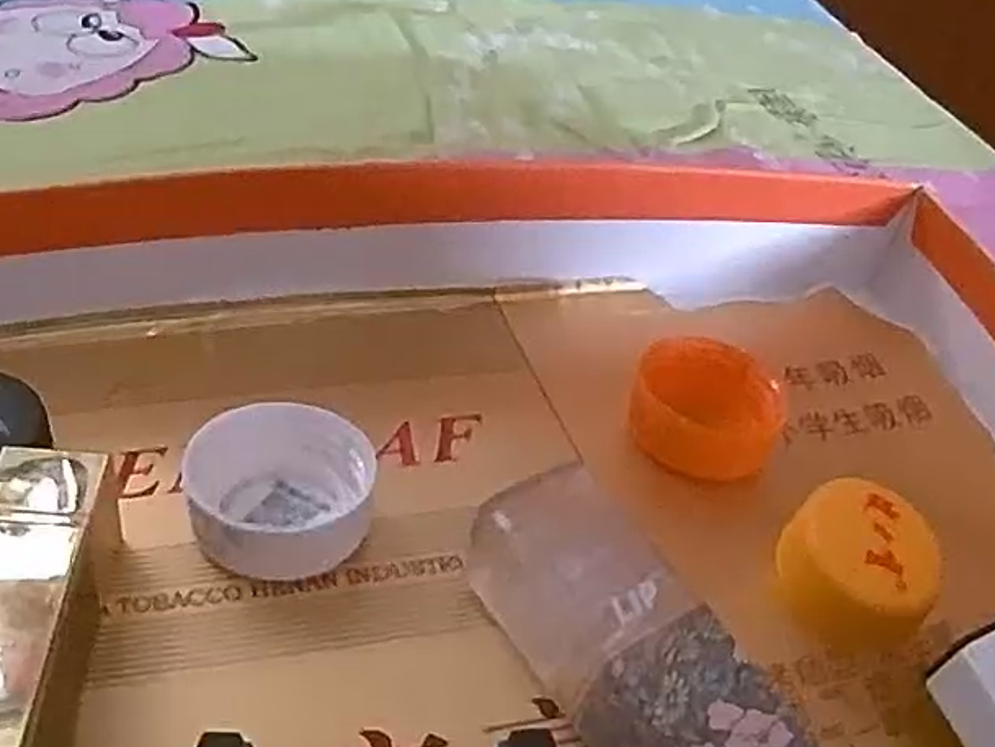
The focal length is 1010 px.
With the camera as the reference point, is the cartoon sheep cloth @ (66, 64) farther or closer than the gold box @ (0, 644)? farther
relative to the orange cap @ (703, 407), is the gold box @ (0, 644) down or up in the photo down
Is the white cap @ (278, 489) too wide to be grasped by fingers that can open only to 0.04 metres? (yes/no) no
